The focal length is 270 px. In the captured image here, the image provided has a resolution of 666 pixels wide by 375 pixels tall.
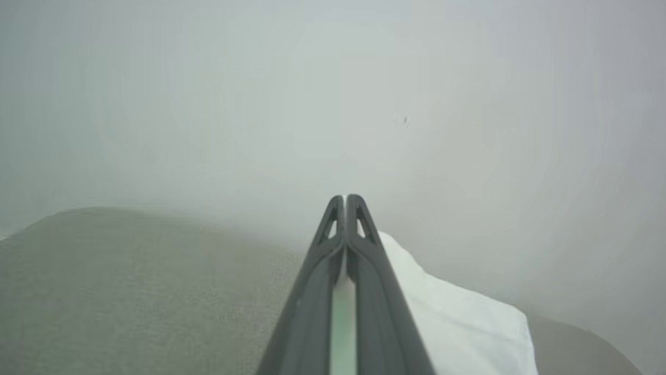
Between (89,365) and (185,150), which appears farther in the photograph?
(185,150)

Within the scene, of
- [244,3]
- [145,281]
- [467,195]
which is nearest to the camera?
[145,281]

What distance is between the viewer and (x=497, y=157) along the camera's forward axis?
52.3 cm

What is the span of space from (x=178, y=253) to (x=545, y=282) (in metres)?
0.825

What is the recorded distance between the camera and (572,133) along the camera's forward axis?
1.659ft

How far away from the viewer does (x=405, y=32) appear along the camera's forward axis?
17.24 inches

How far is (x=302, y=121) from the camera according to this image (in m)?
0.483

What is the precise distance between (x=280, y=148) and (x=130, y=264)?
284 mm

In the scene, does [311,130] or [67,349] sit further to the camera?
[311,130]

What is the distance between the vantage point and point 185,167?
500mm

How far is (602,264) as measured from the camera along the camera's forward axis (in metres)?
0.640

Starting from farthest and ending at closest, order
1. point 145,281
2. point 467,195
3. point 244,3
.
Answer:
point 467,195 > point 244,3 > point 145,281

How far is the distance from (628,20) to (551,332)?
0.594 meters

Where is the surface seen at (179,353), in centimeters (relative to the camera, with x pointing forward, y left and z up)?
(23.7, 14.0, -15.2)

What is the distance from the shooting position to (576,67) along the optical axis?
457 mm

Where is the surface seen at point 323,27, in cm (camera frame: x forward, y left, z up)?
(43.4, 1.5, 25.7)

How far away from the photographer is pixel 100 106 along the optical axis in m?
0.456

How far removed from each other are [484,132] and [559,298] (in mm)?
543

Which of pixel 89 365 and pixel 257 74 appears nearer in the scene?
pixel 89 365

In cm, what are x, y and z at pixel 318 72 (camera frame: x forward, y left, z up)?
(45.6, 2.4, 19.4)

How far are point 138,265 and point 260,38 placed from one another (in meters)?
0.372

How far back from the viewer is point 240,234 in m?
0.550

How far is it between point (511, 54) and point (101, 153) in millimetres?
747
